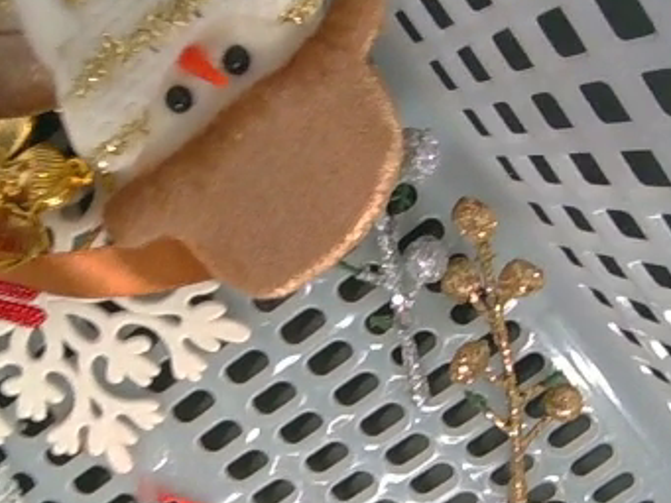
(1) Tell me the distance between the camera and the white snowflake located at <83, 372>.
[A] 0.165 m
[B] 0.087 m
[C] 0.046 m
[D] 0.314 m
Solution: [A] 0.165 m
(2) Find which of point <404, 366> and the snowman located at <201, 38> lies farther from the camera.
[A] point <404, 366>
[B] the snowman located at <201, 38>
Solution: [A] point <404, 366>
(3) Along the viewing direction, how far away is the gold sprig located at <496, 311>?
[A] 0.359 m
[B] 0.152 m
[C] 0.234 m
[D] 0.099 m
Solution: [B] 0.152 m
